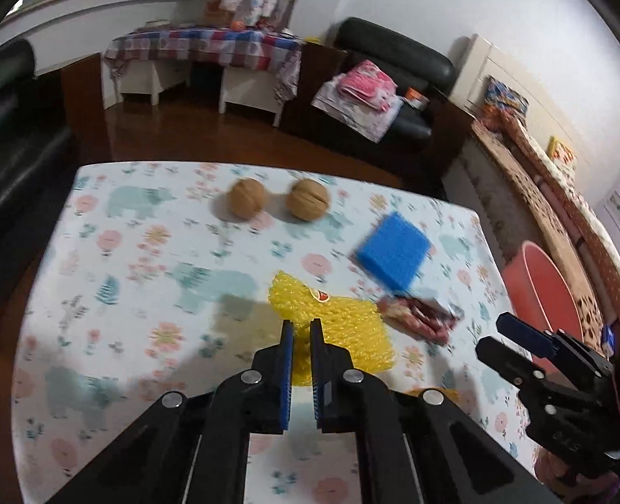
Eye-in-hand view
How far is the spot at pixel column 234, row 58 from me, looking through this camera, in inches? 40 inches
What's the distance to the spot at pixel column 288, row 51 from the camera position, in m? 0.98 metres
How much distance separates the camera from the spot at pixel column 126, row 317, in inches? 5 inches
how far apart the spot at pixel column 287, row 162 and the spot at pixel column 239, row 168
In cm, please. 99 centimetres
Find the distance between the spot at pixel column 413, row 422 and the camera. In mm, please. 63 millimetres
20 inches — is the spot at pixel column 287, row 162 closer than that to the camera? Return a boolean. False
